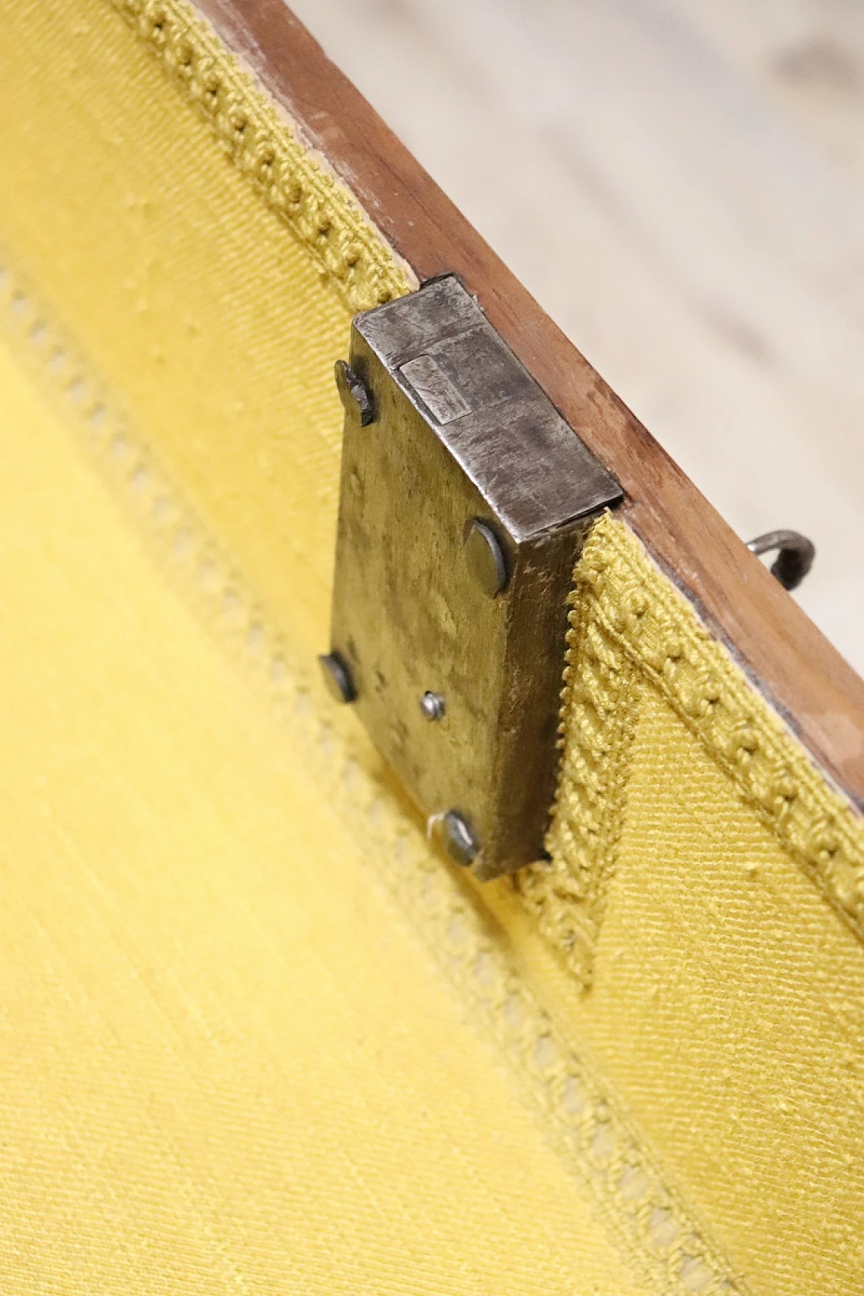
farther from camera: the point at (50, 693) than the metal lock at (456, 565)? yes
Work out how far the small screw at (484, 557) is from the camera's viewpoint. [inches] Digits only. 11.6
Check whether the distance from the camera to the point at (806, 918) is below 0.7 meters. yes
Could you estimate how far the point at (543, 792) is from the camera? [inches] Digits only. 13.0
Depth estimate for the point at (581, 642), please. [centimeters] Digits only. 30.5
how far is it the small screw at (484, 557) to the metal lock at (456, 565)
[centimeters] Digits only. 1.3
